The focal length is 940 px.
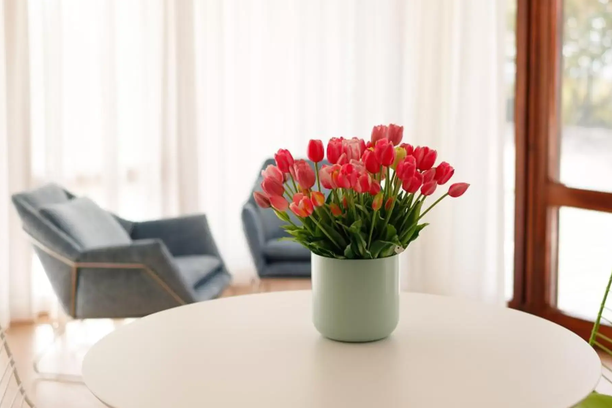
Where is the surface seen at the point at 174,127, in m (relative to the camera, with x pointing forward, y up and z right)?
(5.57, 0.46, -0.78)

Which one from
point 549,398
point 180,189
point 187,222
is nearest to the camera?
point 549,398

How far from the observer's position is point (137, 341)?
225cm

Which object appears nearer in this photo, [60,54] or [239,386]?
[239,386]

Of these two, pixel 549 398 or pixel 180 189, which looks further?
pixel 180 189

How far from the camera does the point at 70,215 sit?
427cm

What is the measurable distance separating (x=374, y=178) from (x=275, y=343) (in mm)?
476

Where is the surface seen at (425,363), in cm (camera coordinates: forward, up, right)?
(206, -35, 26)

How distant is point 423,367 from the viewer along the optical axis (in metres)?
2.04

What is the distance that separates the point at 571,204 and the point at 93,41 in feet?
8.97

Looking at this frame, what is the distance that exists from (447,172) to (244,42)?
12.6 ft

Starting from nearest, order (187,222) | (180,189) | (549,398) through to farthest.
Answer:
1. (549,398)
2. (187,222)
3. (180,189)

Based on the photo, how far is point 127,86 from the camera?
5.38 m

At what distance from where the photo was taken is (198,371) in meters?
2.04

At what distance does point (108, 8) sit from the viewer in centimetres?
519

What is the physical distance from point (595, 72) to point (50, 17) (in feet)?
9.39

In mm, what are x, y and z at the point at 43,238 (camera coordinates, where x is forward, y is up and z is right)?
(4146, -148, -1135)

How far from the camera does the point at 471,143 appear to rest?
508cm

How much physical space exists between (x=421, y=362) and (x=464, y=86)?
3198mm

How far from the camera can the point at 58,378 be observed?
4314 millimetres

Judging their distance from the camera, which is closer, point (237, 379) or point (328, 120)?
point (237, 379)

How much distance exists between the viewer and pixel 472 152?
5077mm

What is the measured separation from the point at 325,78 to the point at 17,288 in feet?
7.24
